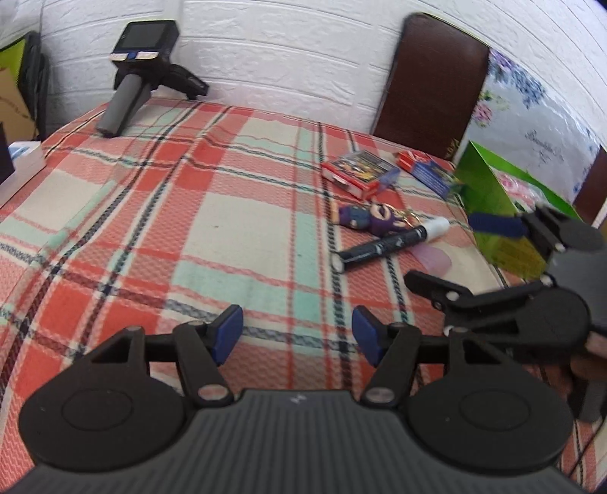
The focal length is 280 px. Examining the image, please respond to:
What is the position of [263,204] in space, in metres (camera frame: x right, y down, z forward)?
(-0.028, -0.035, 0.243)

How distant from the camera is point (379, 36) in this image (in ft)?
1.178

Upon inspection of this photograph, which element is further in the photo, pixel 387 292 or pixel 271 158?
pixel 271 158

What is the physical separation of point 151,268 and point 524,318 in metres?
0.224

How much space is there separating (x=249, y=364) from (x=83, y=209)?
0.634 feet

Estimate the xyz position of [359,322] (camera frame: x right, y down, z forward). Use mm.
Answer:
(29, 35, 123)

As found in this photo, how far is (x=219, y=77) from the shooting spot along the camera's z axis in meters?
0.416

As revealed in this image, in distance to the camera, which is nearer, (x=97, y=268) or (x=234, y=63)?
(x=97, y=268)

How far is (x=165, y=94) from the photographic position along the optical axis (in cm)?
41.2

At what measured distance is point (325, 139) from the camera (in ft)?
1.266

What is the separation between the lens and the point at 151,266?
0.171 metres

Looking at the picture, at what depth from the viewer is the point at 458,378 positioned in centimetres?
6.0

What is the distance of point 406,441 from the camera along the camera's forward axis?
45 mm

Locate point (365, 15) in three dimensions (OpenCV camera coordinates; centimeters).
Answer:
(11.2, -37.0, 33.6)

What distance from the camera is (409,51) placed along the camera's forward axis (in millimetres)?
359

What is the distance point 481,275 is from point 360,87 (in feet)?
1.188

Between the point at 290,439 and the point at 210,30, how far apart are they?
52.1 cm

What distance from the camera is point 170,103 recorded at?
0.383 meters

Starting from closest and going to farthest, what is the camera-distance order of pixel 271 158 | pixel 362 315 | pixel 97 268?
pixel 362 315 → pixel 97 268 → pixel 271 158

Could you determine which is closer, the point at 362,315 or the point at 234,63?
the point at 362,315

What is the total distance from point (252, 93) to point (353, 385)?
464mm

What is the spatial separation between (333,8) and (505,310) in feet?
1.528

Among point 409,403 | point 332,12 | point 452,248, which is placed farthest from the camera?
point 332,12
